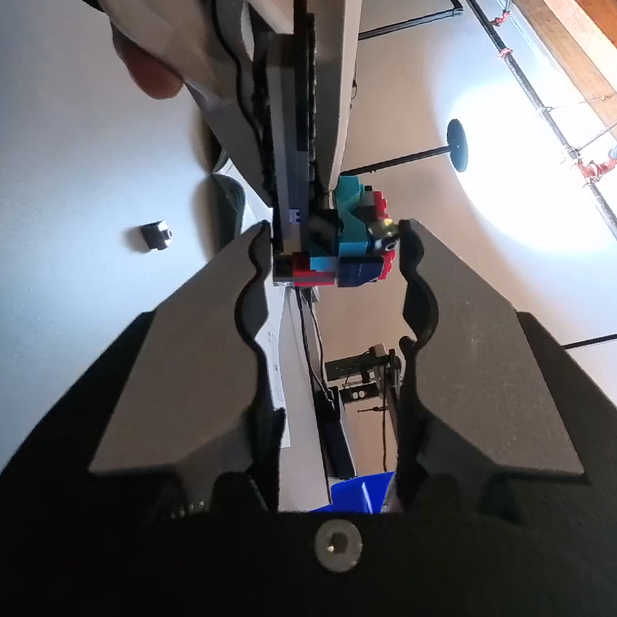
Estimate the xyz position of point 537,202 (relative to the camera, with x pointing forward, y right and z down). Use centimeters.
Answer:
(297.0, 180.0, -83.4)

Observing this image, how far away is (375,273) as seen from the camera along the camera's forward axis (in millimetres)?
147

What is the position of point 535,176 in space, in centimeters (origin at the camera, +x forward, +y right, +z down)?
(304.0, 183.9, -106.2)

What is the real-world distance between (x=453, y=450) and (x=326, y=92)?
109 millimetres

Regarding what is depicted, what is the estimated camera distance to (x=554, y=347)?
0.084m

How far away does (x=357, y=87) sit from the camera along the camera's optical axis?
375.1cm

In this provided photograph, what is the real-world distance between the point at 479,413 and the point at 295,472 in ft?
1.019

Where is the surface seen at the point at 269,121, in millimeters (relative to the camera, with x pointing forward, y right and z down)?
(111, -10, -53)

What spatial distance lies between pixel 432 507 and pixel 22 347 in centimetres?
10.4

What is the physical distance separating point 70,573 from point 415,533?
43 mm

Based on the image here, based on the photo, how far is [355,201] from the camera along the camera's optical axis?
0.148m

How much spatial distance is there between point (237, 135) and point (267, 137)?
0.087 feet

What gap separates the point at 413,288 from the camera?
4.03 inches

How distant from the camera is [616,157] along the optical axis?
2614mm

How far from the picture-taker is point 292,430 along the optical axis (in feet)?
1.235

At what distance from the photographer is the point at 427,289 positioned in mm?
100

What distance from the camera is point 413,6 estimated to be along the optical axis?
3.905 metres
